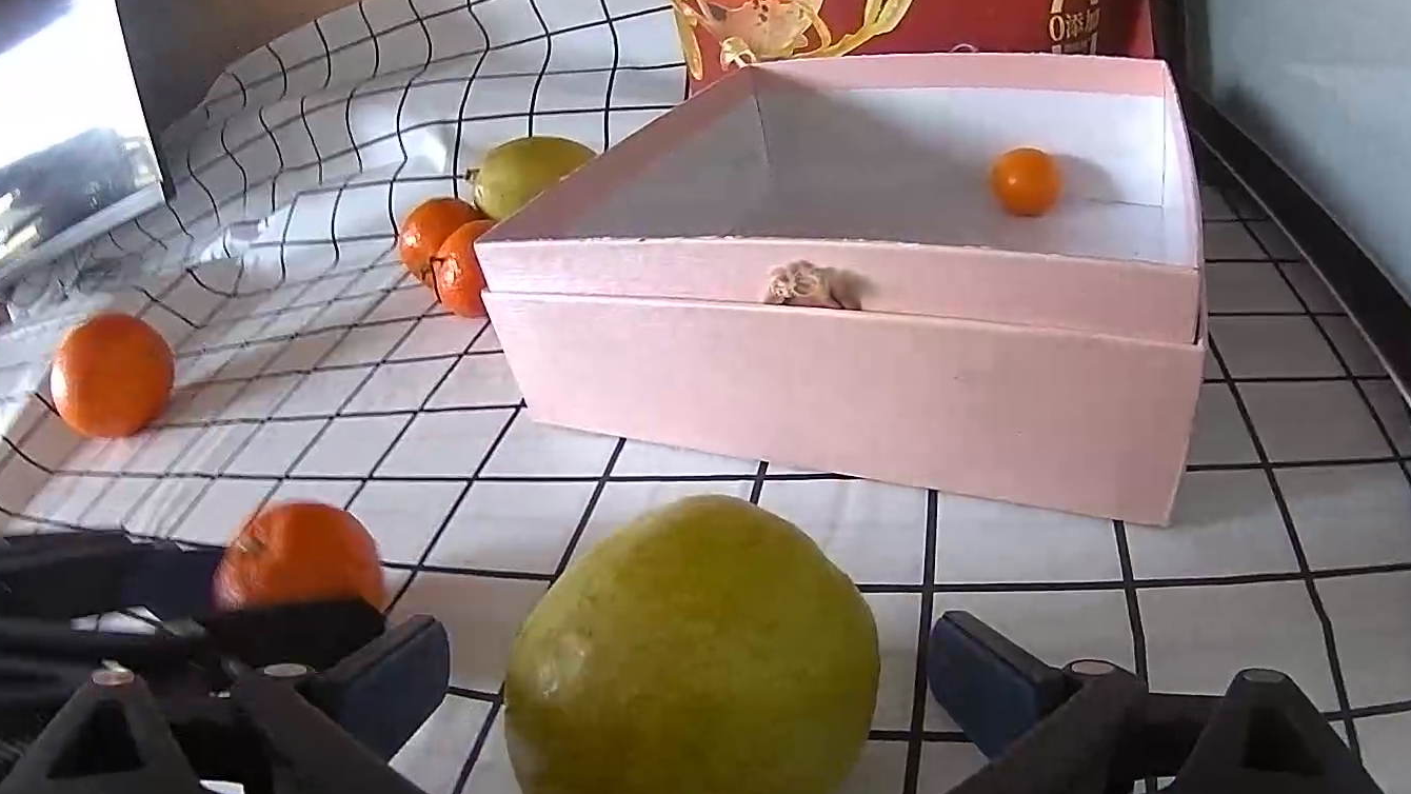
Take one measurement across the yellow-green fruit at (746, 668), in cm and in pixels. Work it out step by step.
Real size ~ 5.5 cm
Edge pixels: (507, 668), (880, 668)
Size in the image = 880 - 507 = 373 px
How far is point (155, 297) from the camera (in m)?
0.477
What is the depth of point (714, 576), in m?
0.105
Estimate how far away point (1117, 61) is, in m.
0.257
